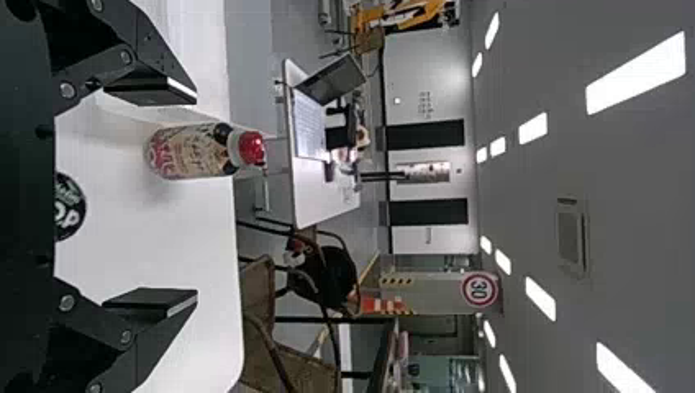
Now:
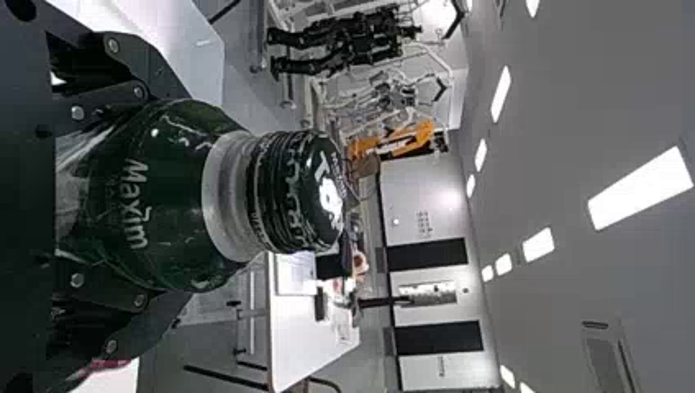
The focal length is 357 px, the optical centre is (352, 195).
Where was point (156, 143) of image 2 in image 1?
moved
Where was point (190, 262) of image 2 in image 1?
moved
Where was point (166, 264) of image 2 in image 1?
moved
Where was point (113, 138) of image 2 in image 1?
moved
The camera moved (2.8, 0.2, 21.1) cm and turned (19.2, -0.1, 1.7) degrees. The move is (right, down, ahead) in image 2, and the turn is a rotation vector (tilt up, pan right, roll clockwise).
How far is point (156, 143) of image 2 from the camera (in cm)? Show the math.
In image 1: it moved, so can't triangulate
Depth ≈ 10.2 cm
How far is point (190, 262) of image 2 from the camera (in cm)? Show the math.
In image 1: it moved, so can't triangulate
Depth ≈ 10.6 cm
